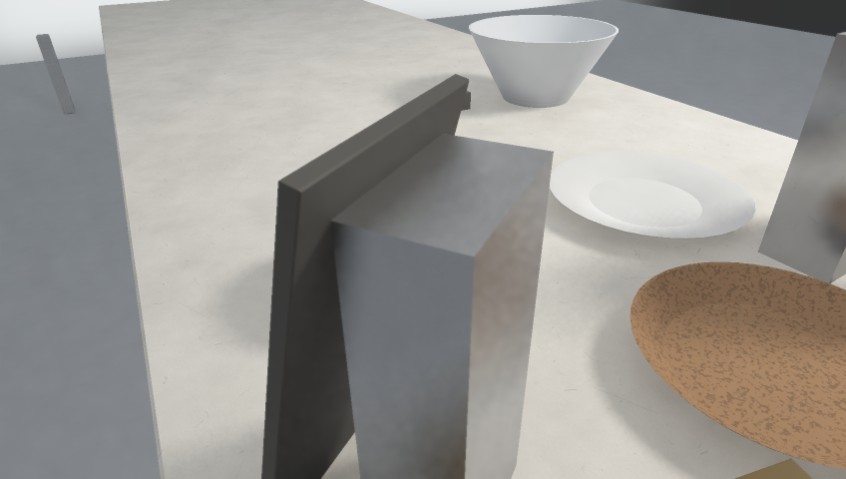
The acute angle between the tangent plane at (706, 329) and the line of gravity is 90 deg.
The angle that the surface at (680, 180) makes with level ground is 26 deg.
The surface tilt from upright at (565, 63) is 29 deg.
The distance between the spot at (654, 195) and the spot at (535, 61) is 22.6 cm.
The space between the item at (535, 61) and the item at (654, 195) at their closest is 14.7 cm.
